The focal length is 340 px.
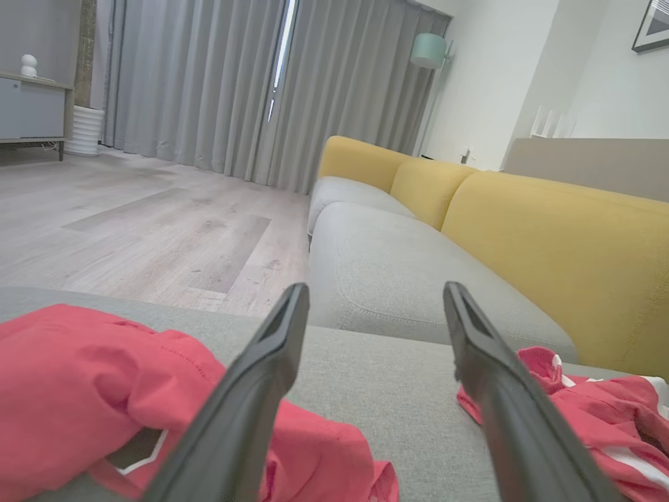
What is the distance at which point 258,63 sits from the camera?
10.978 feet

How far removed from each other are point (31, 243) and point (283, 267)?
0.90 meters

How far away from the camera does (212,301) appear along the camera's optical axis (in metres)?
1.17

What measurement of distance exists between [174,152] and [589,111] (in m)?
3.45

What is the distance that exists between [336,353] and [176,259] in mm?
1218

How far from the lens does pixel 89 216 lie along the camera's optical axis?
1.65 meters

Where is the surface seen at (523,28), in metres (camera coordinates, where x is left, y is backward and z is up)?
(-1.098, -1.888, 1.305)

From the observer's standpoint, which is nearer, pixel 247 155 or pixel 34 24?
pixel 34 24

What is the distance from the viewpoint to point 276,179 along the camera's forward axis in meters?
3.64

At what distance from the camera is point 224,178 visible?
11.011 ft

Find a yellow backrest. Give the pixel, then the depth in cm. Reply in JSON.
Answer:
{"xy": [597, 238], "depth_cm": 75.2}

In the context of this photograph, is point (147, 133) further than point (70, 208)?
Yes

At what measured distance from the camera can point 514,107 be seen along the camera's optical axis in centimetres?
179.3

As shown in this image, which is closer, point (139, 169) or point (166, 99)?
point (139, 169)

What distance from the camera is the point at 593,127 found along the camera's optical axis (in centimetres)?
154.0

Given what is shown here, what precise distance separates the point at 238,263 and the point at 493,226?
1.06 m

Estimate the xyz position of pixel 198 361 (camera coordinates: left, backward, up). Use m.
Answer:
(0.085, -0.222, -0.070)

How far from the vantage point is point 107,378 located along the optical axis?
17.4 cm
